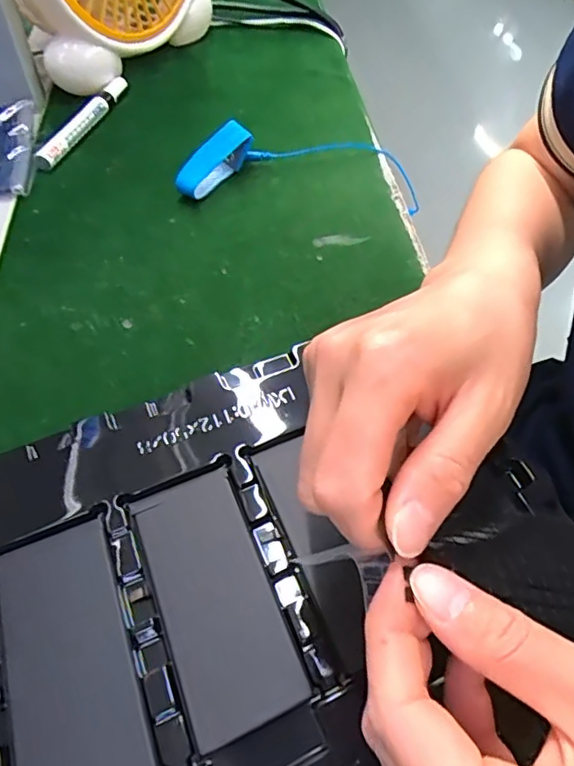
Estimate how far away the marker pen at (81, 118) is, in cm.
49.3
